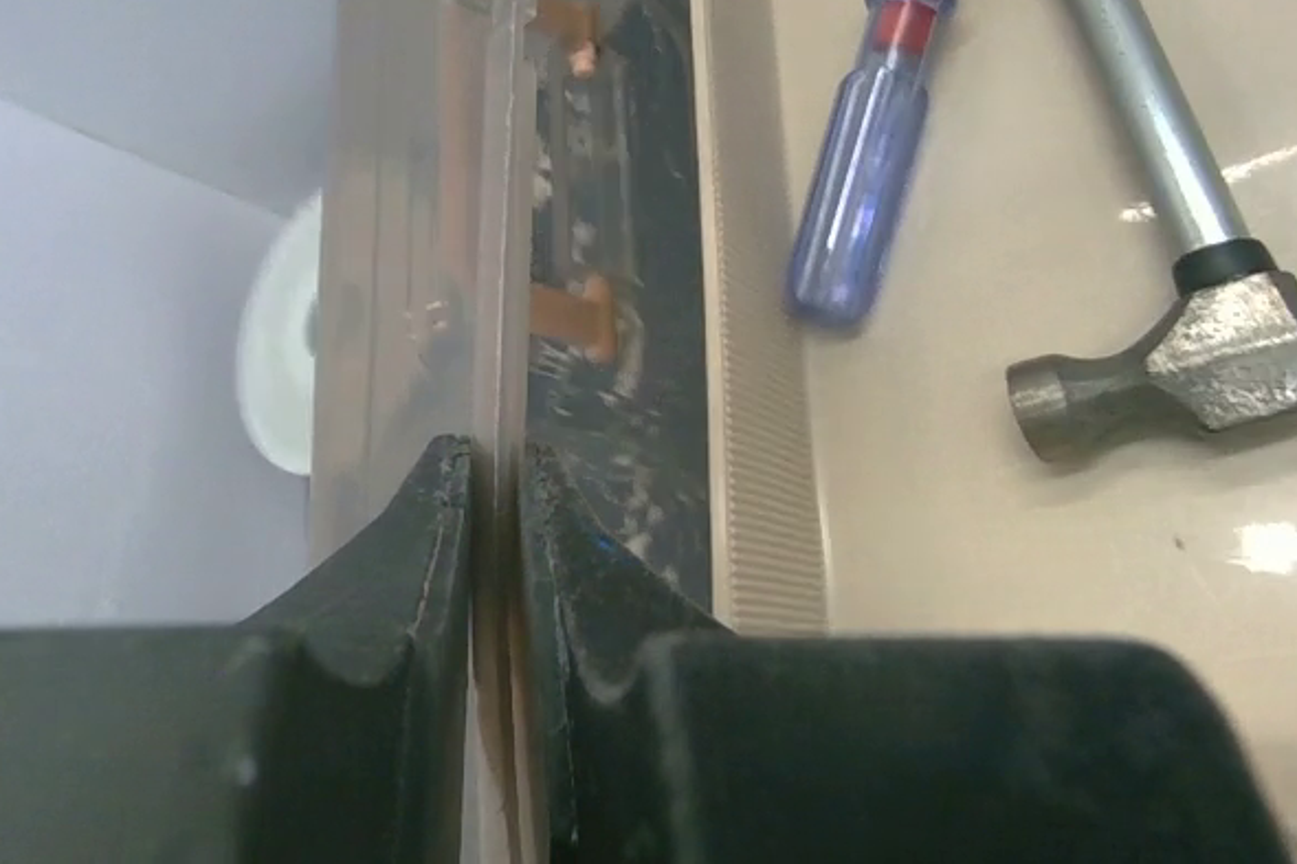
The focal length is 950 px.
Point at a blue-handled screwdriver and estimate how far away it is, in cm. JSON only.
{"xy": [858, 194], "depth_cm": 32.9}
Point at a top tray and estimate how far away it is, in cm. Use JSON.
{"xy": [1027, 557], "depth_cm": 29.1}
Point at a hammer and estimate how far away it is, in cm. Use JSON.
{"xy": [1212, 326], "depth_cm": 25.4}
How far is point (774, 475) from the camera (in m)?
0.317
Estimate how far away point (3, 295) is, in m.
0.603
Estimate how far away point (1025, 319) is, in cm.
30.6
